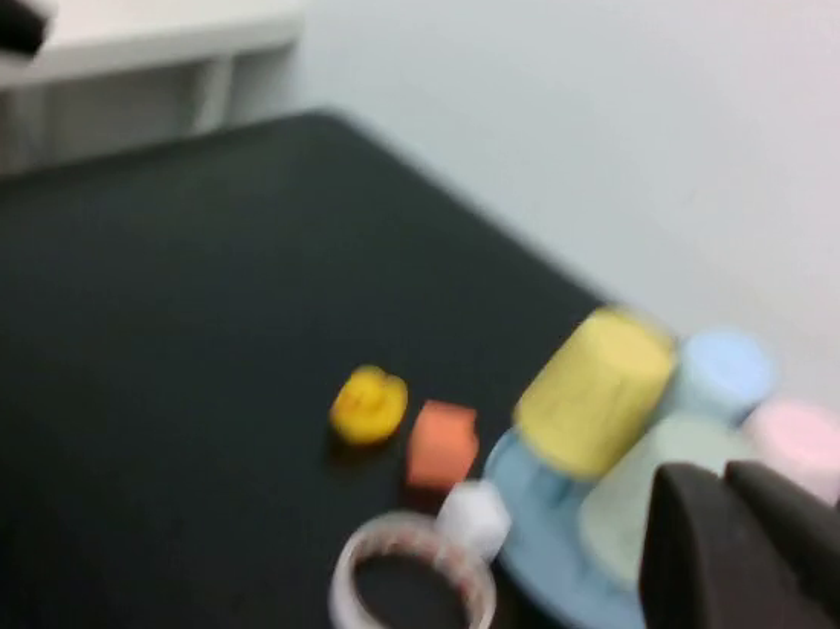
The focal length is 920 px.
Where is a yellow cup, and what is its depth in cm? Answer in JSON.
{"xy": [587, 406], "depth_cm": 52.4}
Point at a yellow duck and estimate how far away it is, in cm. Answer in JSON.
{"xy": [370, 406], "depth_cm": 58.2}
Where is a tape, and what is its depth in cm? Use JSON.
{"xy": [397, 533], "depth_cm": 51.2}
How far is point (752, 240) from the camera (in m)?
0.699
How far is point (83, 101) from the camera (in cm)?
119.1
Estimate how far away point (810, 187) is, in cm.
65.9
